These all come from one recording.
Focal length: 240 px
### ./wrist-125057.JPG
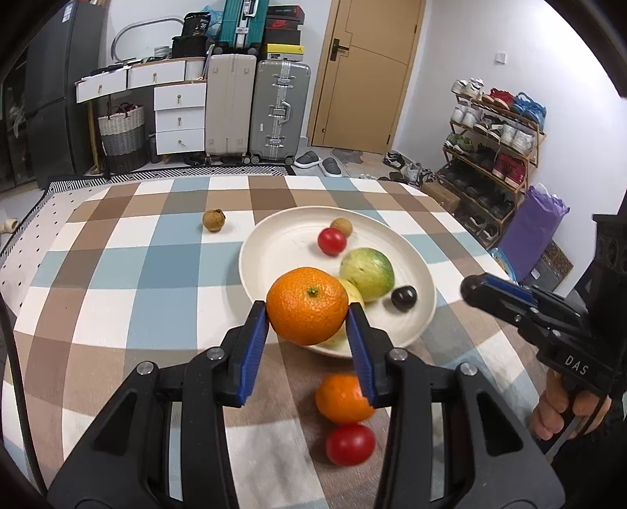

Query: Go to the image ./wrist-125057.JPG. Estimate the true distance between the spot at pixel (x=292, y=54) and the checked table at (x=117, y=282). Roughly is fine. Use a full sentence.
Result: Measured in 3D, the distance from the spot at pixel (x=292, y=54) to the checked table at (x=117, y=282) is 167 cm.
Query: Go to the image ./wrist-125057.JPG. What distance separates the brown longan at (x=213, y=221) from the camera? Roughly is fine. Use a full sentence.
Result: The brown longan at (x=213, y=221) lies at roughly 26 cm from the camera.
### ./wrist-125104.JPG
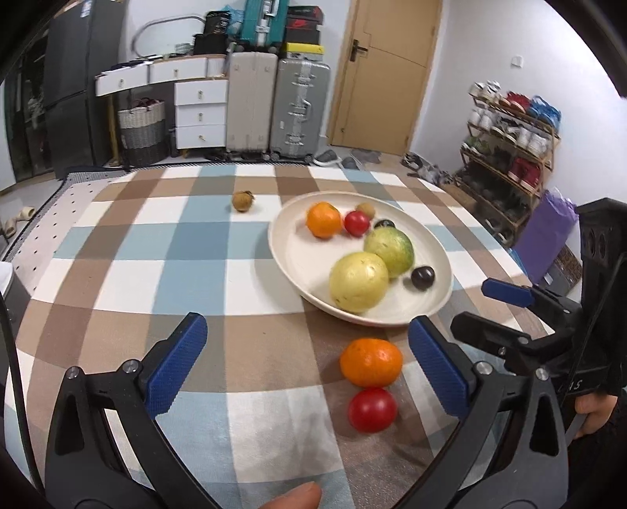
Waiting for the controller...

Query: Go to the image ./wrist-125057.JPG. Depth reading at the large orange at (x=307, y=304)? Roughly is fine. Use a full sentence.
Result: The large orange at (x=307, y=304) has a depth from the camera of 11 cm.
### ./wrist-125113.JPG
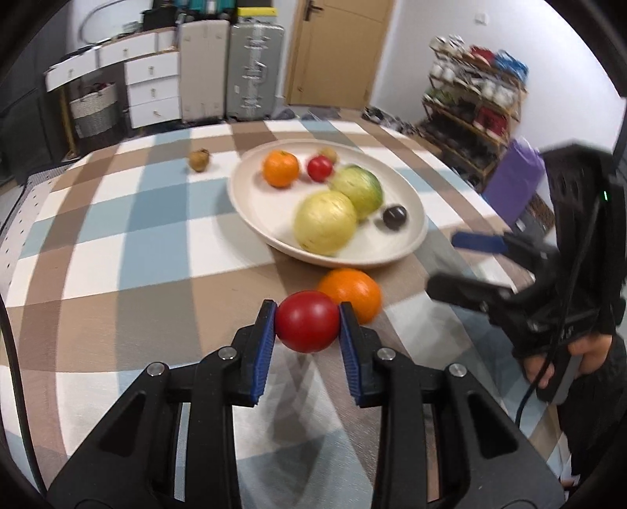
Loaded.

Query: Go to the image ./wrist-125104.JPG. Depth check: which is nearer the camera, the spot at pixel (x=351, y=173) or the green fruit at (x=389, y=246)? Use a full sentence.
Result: From the camera's viewpoint, the closer of the spot at pixel (x=351, y=173) and the green fruit at (x=389, y=246) is the green fruit at (x=389, y=246).
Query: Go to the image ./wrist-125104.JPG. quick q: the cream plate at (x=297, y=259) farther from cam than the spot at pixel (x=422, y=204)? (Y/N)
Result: N
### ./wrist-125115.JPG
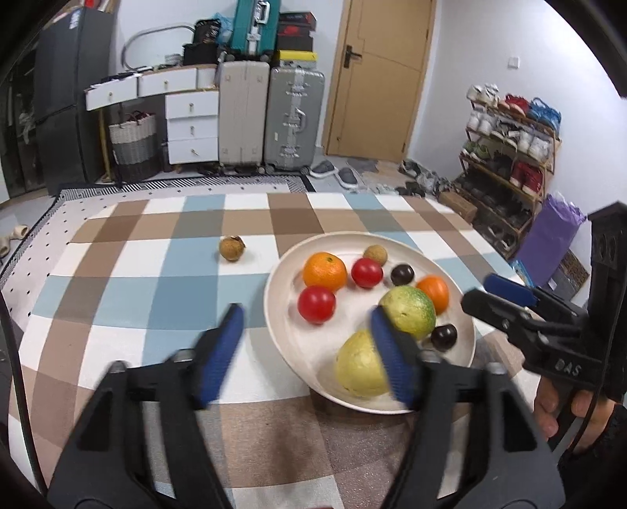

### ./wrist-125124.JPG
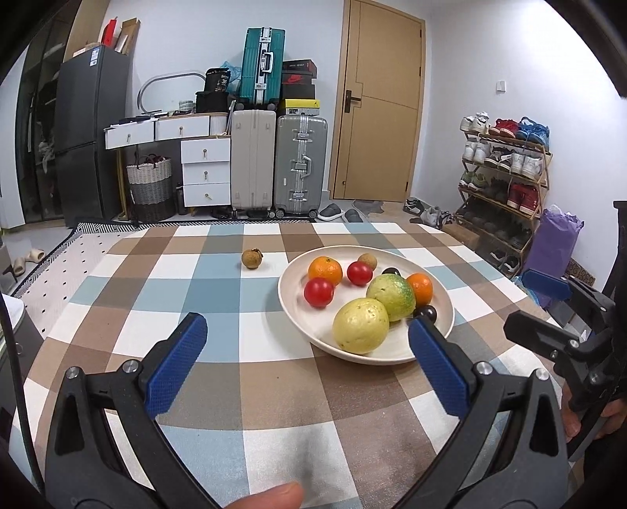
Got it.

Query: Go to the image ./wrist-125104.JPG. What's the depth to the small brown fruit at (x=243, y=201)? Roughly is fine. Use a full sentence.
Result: Seen from the camera, the small brown fruit at (x=243, y=201) lies at a depth of 28 cm.
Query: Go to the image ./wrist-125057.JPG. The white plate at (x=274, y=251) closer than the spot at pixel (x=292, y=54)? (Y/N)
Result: Y
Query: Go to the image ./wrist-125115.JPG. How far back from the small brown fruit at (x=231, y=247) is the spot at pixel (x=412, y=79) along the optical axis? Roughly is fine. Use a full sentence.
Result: The offset in depth of the spot at pixel (x=412, y=79) relative to the small brown fruit at (x=231, y=247) is 148 cm.
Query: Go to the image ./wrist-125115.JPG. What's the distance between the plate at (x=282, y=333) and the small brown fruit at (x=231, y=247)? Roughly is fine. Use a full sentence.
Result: The plate at (x=282, y=333) and the small brown fruit at (x=231, y=247) sit about 11 cm from each other.
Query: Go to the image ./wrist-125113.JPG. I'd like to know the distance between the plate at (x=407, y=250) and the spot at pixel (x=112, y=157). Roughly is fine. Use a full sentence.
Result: The real-world distance between the plate at (x=407, y=250) and the spot at pixel (x=112, y=157) is approximately 42 cm.
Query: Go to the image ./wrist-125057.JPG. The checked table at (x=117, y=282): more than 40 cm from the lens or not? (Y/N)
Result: N
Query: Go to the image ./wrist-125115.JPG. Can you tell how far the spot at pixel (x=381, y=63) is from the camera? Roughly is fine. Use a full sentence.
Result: The scene depth at the spot at pixel (x=381, y=63) is 160 cm.
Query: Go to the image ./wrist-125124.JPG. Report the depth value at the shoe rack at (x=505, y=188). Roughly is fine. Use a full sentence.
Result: By my estimate, the shoe rack at (x=505, y=188) is 113 cm from the camera.
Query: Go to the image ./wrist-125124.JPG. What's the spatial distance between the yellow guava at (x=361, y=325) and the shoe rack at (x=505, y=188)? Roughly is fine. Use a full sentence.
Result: The segment joining the yellow guava at (x=361, y=325) and the shoe rack at (x=505, y=188) has a length of 163 cm.
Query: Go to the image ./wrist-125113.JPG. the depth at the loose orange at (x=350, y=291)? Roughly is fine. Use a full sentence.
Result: The range from the camera to the loose orange at (x=350, y=291) is 13 cm.
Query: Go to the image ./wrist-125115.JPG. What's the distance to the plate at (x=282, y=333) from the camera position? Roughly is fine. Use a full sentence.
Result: The depth of the plate at (x=282, y=333) is 17 cm.
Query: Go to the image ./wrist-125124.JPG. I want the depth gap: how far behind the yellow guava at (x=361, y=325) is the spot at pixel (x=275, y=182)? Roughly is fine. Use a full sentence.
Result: Taking the yellow guava at (x=361, y=325) as the reference, the spot at pixel (x=275, y=182) is farther away by 144 cm.
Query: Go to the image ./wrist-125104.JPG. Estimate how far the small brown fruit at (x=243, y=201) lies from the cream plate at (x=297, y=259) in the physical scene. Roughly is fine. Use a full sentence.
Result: The Euclidean distance from the cream plate at (x=297, y=259) to the small brown fruit at (x=243, y=201) measures 10 cm.
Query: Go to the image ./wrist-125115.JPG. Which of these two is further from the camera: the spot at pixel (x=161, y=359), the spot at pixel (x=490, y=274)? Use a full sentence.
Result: Comparing the spot at pixel (x=490, y=274) and the spot at pixel (x=161, y=359), the more distant object is the spot at pixel (x=490, y=274).
